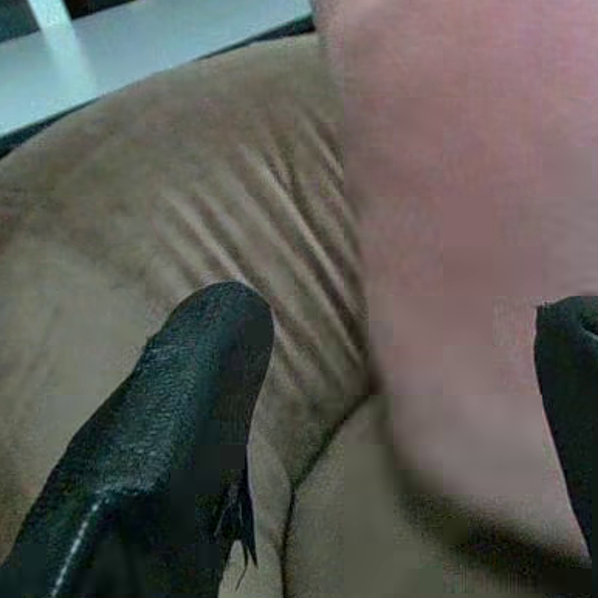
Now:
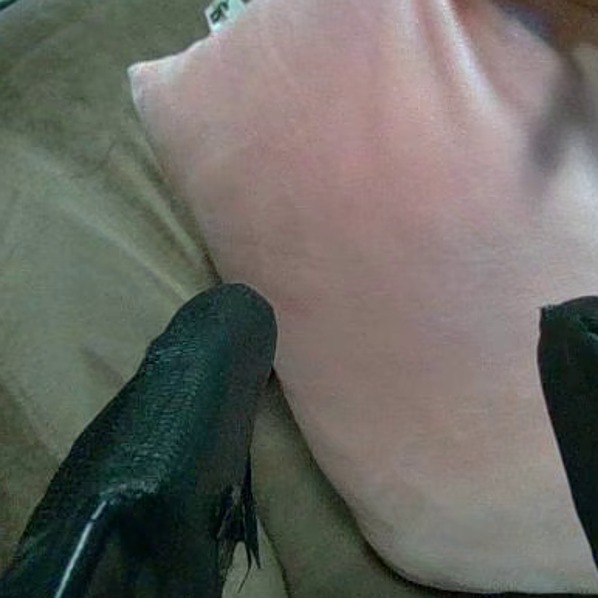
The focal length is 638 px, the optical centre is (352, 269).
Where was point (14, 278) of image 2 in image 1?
[53, 397]
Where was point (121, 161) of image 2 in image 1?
[161, 268]
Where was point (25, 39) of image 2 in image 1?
[71, 154]
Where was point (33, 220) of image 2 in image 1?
[73, 335]
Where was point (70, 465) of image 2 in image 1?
on the gripper
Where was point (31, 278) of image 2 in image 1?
[70, 395]
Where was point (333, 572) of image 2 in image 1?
out of view
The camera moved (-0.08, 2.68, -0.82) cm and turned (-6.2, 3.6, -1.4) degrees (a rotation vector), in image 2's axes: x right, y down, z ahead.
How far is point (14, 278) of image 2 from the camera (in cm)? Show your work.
In image 1: (53, 397)
Lens distortion: small
Corrected for the turn = (53, 397) rotated by (6.2, -3.6, 1.4) degrees = (5, 321)
Disparity in y = 321 - 278 = 43 px
Pixels from centre = 321 - 269 = 52 px
Depth = (focal length × move down - pixels from centre × move ahead) / disparity = (638 × 2.68 - 52 × (-0.82)) / 43 = (1709.84 - (-42.64)) / 43 = 1752.48 / 43 = 40.8 cm
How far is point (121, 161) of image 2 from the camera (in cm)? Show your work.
In image 1: (161, 268)
Lens distortion: small
Corrected for the turn = (161, 268) rotated by (6.2, -3.6, 1.4) degrees = (116, 193)
Disparity in y = 193 - 161 = 32 px
Pixels from centre = 193 - 269 = -76 px
Depth = (focal length × move down - pixels from centre × move ahead) / disparity = (638 × 2.68 - (-76) × (-0.82)) / 32 = (1709.84 - 62.32) / 32 = 1647.52 / 32 = 51.5 cm
